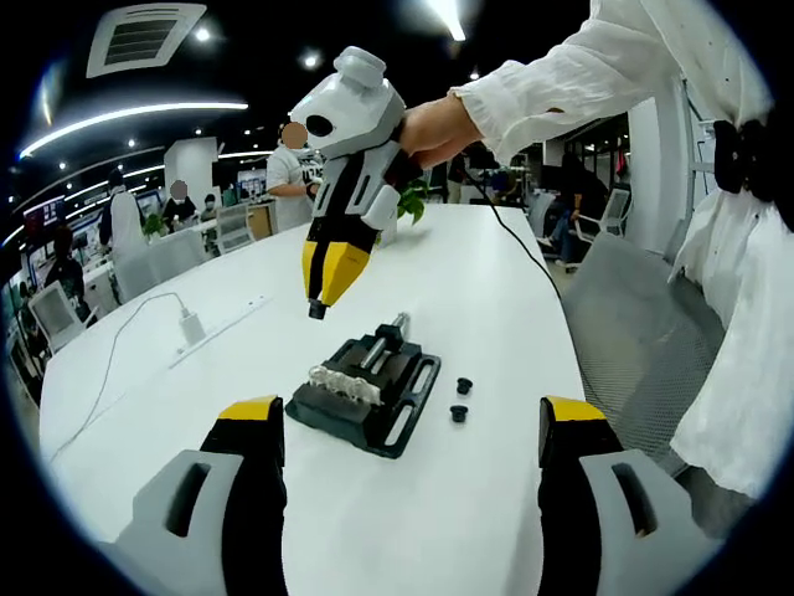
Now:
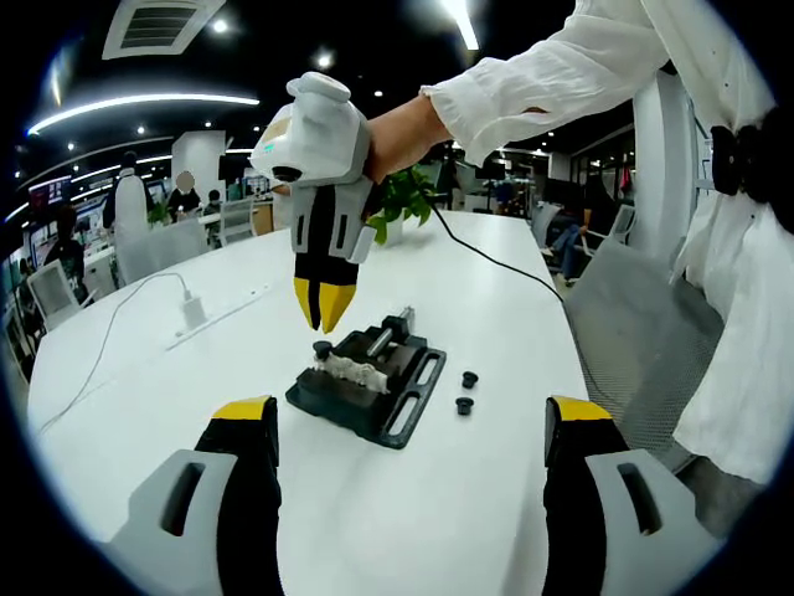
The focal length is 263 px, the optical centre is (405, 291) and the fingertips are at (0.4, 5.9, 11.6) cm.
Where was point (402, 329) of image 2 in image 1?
[396, 337]
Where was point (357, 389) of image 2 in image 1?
[351, 403]
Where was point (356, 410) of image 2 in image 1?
[351, 423]
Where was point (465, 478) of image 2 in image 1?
[460, 486]
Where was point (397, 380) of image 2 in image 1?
[391, 390]
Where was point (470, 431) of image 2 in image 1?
[465, 439]
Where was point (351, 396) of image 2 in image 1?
[346, 410]
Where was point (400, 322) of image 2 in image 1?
[393, 330]
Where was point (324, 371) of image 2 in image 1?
[319, 386]
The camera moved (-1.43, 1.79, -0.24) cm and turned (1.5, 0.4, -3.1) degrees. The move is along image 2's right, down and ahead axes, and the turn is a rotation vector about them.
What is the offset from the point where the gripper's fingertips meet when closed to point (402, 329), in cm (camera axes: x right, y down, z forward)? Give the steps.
Match in image 1: (396, 337)
Lens distortion: small
Without the rotation = (396, 337) rotated by (-1.5, -0.4, 3.1) degrees = (391, 344)
Parallax in y = 344 - 329 = 15 px
Pixels from centre = 344 - 291 = 53 px
Depth = (focal length × move down - pixels from centre × move ahead) / parallax = (263 × 1.79 - 53 × (-0.24)) / 15 = (470.77 - (-12.72)) / 15 = 483.49 / 15 = 32.2 cm
Right of the camera = (x - centre x) × depth / focal length = (402 - 405) × 32.2 / 263 = -0.4 cm
Down from the camera = (y - centre y) × depth / focal length = (329 - 291) × 32.2 / 263 = 4.7 cm
From the fingertips = (right, down, depth) - fingertips = (-0.4, 4.7, 32.2) - (0.4, 5.9, 11.6) = (-0.8, -1.2, 20.6) cm
Would closing now pinch that exact spot? no
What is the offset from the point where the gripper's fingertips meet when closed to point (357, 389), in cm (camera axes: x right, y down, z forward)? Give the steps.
Match in image 1: (351, 403)
Lens distortion: too large to triangulate
Depth ≈ 22.2 cm
Right of the camera ≈ -4.2 cm
Down from the camera ≈ 8.8 cm
From the fingertips = (right, down, depth) - fingertips = (-4.2, 8.8, 22.2) - (0.4, 5.9, 11.6) = (-4.6, 2.9, 10.6) cm
Would closing now pinch that exact spot? no
